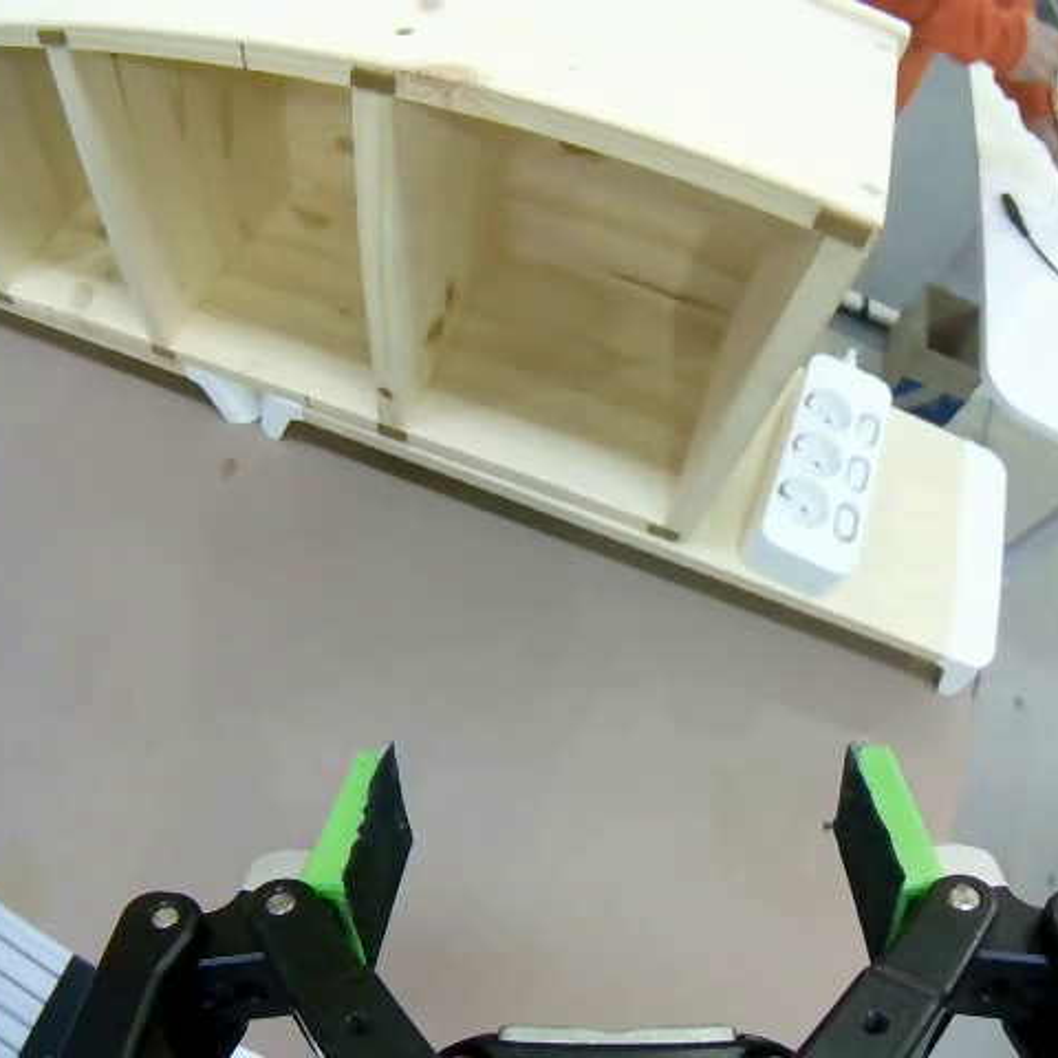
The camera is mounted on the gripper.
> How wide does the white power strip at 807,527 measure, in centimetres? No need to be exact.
7 cm.
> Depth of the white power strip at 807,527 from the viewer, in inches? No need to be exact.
20 in.
